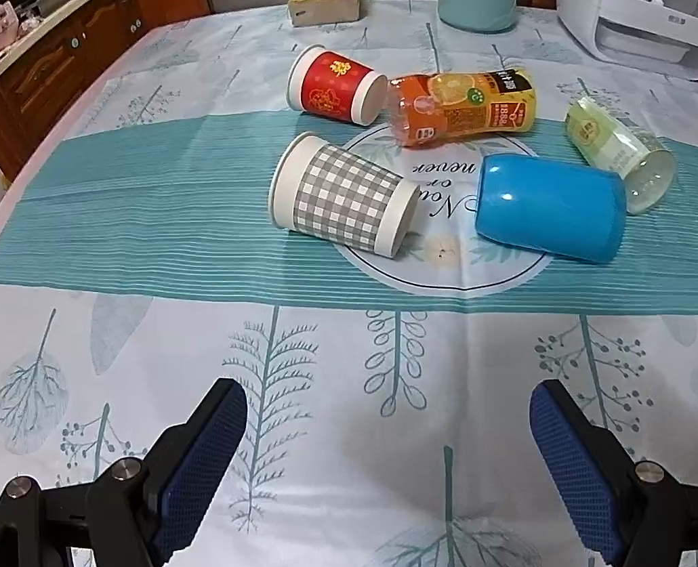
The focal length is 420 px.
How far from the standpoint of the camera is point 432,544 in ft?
0.618

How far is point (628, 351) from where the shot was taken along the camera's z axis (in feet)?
0.767

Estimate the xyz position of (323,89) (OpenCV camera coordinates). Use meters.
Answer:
(-0.025, -0.174, 0.347)

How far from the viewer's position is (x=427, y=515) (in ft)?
0.650

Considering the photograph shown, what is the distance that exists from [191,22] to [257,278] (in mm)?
625

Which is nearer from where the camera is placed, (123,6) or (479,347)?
(479,347)

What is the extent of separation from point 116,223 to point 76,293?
7.7 cm

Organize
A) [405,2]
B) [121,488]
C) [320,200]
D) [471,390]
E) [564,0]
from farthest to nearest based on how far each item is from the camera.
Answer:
[405,2] > [564,0] > [320,200] > [471,390] > [121,488]

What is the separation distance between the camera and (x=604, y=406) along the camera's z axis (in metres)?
0.217

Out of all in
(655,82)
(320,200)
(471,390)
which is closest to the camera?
(471,390)

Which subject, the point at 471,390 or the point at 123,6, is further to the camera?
the point at 123,6

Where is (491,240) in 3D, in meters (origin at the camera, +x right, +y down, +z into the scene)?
(0.105, -0.031, 0.293)

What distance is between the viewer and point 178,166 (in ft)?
1.231

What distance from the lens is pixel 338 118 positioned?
0.372 m

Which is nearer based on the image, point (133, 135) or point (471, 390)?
point (471, 390)

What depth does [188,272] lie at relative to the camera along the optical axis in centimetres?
30.4

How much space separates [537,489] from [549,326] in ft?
0.351

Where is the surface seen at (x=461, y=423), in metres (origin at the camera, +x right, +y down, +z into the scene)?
(0.064, 0.081, 0.225)

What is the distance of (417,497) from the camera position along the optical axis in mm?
205

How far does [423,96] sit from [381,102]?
0.226 feet

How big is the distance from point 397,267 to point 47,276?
320 millimetres

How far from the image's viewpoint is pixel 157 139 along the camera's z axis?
0.409 metres

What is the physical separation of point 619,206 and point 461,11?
411mm
